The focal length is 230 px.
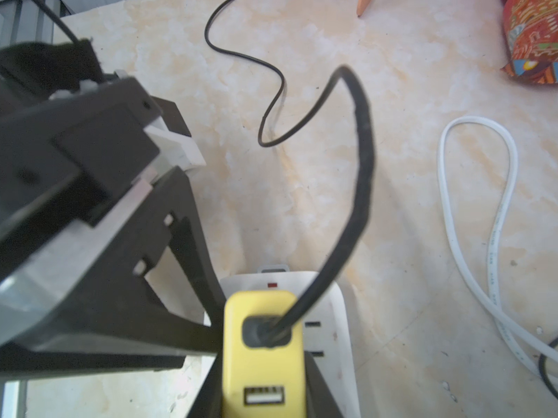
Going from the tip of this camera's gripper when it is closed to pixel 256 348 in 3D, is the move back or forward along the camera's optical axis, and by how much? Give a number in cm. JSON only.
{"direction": "back", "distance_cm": 2.3}

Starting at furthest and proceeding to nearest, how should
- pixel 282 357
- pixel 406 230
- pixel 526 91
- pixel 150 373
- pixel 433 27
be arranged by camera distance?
1. pixel 433 27
2. pixel 526 91
3. pixel 406 230
4. pixel 150 373
5. pixel 282 357

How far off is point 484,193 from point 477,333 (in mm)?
89

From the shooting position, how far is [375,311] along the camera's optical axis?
0.14m

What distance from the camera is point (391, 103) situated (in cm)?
20.6

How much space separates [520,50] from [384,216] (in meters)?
0.16

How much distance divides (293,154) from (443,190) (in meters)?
0.11

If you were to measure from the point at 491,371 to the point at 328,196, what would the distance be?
129mm

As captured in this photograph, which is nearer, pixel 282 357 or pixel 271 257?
pixel 282 357

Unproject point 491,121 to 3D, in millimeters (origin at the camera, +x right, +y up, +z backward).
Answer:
(162, 63, -192)

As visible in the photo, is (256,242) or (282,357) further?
(256,242)

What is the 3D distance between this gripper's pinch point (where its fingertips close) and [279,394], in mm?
26

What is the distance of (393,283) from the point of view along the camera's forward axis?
151 millimetres

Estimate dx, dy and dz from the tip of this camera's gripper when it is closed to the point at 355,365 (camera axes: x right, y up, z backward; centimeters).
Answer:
(4.9, -2.9, -4.1)

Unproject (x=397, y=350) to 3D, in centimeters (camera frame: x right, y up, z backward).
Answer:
(6.8, -7.7, -13.7)

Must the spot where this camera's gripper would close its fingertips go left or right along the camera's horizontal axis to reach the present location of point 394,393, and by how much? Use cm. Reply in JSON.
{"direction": "right", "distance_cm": 6.8}

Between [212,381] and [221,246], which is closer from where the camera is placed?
[212,381]

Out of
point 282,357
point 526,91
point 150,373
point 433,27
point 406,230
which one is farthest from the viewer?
point 433,27

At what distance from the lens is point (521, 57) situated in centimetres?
18.9

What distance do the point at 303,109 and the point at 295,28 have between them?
0.10 m

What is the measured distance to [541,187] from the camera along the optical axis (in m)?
0.17

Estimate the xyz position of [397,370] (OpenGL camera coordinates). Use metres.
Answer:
(0.067, -0.085, -0.133)

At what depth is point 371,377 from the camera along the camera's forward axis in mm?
132

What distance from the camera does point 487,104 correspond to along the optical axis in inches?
7.94

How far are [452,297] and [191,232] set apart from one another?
0.514ft

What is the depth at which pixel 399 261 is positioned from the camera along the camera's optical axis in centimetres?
15.6

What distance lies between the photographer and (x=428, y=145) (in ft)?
0.62
